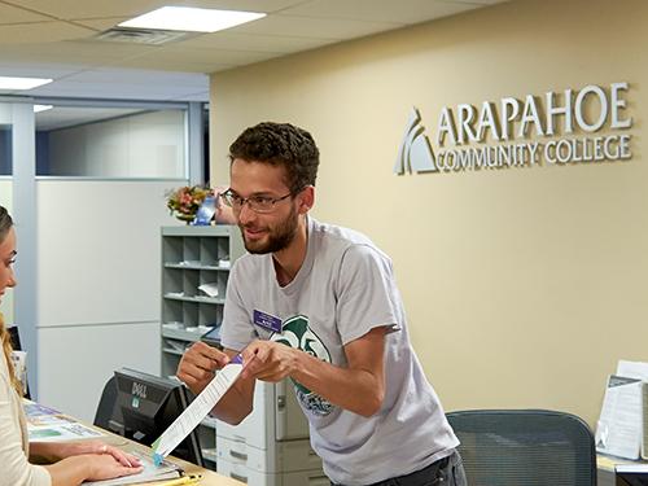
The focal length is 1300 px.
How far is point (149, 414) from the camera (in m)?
3.00
